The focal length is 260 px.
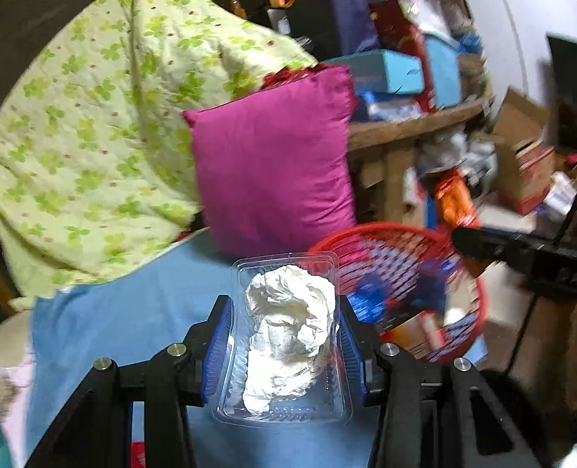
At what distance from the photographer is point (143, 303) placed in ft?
1.762

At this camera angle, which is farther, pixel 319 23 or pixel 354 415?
pixel 319 23

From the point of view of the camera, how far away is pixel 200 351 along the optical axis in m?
0.076

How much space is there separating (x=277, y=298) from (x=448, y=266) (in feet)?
0.840

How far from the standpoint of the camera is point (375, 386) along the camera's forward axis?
0.215 ft

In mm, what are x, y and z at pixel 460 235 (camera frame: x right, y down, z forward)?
(114, 1, 142)

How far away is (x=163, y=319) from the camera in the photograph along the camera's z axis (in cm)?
47.3

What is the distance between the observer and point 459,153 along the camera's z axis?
97.7 centimetres

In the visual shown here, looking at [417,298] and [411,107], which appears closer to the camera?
[417,298]

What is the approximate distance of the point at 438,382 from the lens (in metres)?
0.061

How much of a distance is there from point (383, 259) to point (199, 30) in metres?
0.877

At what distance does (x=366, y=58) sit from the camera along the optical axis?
505 millimetres

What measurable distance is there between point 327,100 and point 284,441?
484 mm

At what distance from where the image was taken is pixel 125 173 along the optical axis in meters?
0.851

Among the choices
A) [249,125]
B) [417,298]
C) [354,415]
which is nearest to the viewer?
[354,415]

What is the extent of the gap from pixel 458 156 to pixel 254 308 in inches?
50.54

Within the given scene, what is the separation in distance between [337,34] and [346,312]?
0.750 meters

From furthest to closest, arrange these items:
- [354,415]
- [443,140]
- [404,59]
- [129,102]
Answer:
[443,140], [129,102], [404,59], [354,415]

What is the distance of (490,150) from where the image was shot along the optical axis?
1.152 m

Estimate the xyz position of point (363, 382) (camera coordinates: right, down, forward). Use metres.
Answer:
(0.024, 0.047, 0.068)

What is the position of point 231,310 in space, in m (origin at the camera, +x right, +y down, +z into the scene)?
(-0.025, 0.034, 0.108)

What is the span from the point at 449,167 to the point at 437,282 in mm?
1067

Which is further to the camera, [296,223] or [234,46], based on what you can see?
[234,46]
